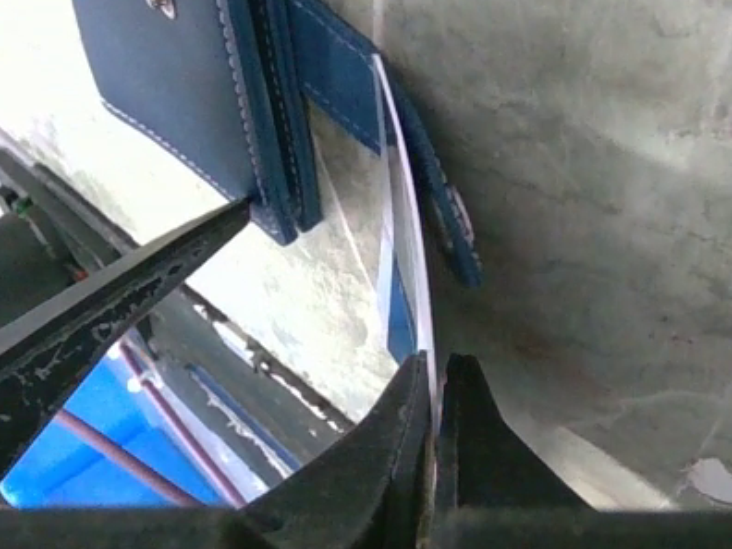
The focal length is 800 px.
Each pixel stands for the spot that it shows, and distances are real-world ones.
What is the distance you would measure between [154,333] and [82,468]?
0.284 metres

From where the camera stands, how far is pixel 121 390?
0.675m

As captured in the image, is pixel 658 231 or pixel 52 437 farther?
pixel 52 437

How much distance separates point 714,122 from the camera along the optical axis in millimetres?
80

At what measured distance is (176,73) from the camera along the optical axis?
0.163m

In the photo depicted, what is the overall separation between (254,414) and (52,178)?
0.190 m

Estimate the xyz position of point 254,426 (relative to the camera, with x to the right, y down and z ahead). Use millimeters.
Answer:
(-47, 66, 359)

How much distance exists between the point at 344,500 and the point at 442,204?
5.9 centimetres

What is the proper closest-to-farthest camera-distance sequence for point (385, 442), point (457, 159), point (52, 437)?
point (385, 442) → point (457, 159) → point (52, 437)

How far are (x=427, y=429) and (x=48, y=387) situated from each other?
6.9 cm

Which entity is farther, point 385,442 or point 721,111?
point 385,442

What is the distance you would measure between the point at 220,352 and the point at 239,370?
0.017m

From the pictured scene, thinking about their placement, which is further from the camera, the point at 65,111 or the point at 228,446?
the point at 228,446

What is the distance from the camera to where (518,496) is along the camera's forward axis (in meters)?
0.080

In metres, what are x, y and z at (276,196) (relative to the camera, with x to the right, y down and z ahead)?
(-0.017, -0.015, 0.159)

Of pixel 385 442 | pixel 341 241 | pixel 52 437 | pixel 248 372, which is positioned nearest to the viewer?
pixel 385 442

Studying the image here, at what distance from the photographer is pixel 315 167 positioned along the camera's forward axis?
0.161 meters

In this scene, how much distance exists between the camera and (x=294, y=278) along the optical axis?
0.218 metres

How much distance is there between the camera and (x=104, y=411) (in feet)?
2.161

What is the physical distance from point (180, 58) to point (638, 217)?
3.84 inches

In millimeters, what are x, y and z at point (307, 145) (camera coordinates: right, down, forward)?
(-11, -25, 156)

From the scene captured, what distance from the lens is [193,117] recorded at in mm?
168

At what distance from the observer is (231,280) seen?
10.68 inches
